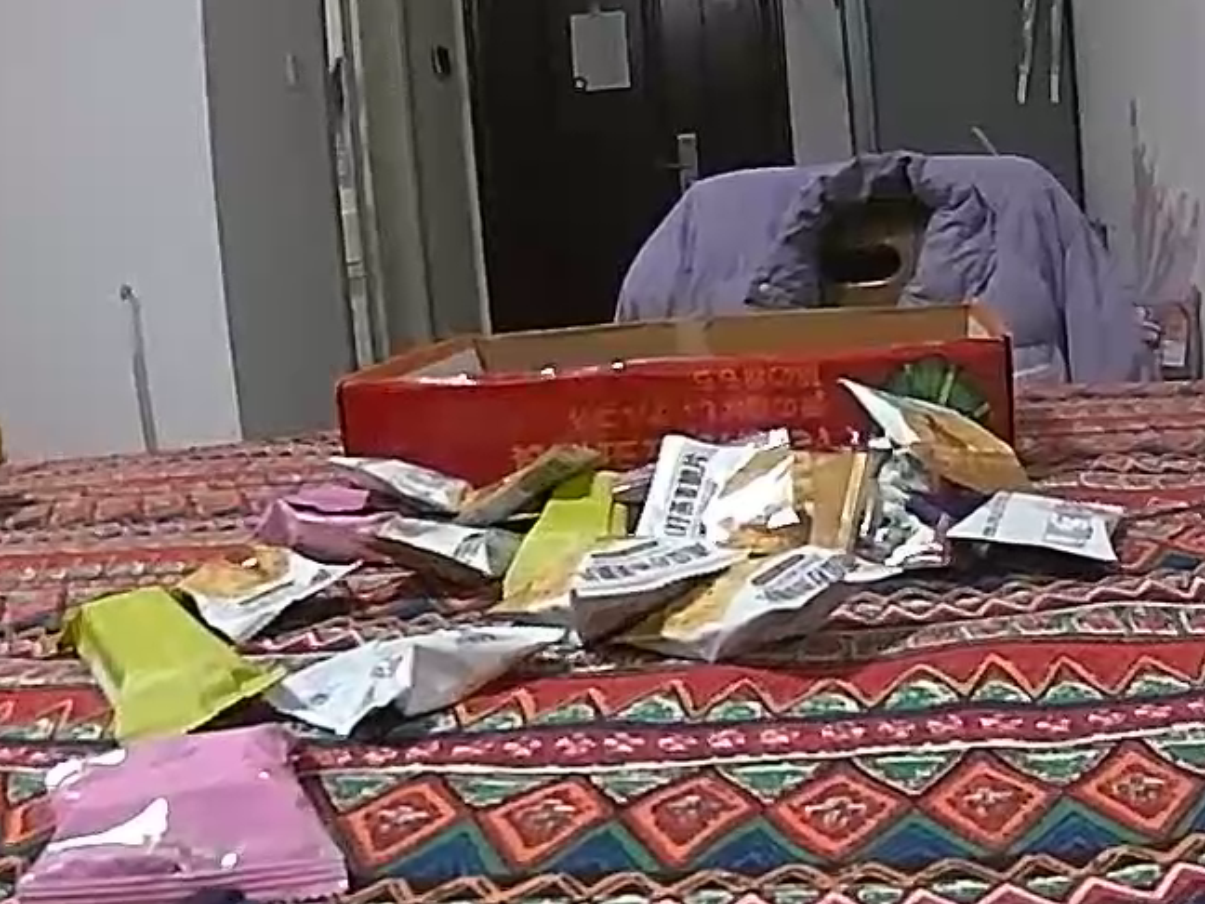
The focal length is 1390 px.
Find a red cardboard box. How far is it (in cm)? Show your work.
Pixel: (476, 404)
Edge pixels: (338, 417), (1009, 367)
Size in pixels = √((1009 - 338)² + (417 - 367)²) = 673 px
True size ≈ 32.3 cm
Distance from the camera = focal length × true size / size in pixels = 1390 × 32.3 / 673 = 66.7 cm
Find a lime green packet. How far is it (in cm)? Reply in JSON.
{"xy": [166, 674], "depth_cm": 40.7}
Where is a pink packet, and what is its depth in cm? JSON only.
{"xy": [166, 824], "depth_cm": 29.3}
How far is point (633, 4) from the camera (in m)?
4.813
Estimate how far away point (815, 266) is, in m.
1.521
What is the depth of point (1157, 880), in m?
0.263
